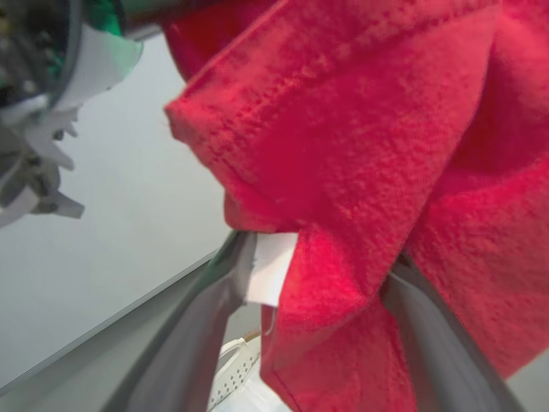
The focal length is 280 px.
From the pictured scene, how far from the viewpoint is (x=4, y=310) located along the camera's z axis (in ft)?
1.394

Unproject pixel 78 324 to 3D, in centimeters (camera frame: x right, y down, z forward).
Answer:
(-34.3, 20.9, 51.4)

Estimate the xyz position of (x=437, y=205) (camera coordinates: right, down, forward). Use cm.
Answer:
(5.2, 0.0, 8.5)

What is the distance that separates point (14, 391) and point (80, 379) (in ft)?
0.395

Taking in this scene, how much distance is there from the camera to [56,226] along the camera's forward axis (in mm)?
431

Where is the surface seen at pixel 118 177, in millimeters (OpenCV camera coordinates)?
(-245, -45, 464)

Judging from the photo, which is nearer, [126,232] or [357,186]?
[357,186]

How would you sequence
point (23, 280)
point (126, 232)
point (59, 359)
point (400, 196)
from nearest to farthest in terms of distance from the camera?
point (400, 196), point (23, 280), point (126, 232), point (59, 359)

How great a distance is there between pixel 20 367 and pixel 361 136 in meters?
0.657

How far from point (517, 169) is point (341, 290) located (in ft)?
0.213

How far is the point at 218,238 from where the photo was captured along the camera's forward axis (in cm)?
66.8

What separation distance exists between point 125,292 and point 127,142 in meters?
0.286

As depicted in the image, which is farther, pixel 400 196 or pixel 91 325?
pixel 91 325

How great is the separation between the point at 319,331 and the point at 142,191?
18.98 inches

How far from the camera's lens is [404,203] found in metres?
0.073

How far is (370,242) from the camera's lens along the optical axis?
3.10 inches

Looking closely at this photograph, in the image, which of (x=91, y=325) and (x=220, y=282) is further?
(x=91, y=325)

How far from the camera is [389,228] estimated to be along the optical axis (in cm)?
7.6

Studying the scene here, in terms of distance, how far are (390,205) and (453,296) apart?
0.154ft

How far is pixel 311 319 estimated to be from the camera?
0.279 feet

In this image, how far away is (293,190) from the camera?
0.080 meters

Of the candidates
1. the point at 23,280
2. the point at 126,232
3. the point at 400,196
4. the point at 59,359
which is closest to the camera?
the point at 400,196

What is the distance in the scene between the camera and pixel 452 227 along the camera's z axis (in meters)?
0.084
